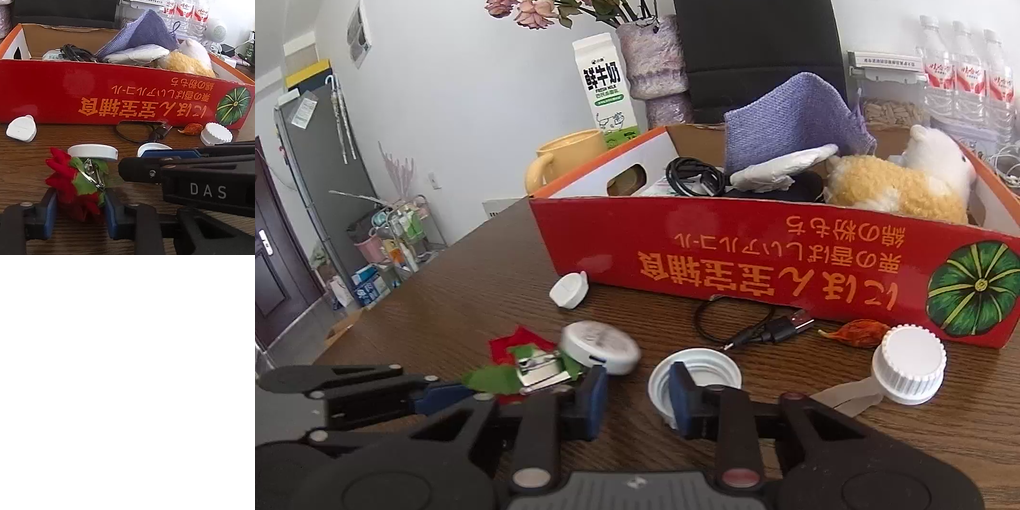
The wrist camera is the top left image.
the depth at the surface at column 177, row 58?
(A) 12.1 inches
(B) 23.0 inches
A
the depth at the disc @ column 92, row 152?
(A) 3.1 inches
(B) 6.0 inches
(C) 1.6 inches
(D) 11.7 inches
B
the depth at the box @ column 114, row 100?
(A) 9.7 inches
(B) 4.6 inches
A
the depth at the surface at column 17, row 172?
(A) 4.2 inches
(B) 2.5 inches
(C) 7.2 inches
C
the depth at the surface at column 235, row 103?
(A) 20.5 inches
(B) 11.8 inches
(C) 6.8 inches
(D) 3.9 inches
B
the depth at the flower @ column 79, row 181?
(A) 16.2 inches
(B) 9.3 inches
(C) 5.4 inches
C
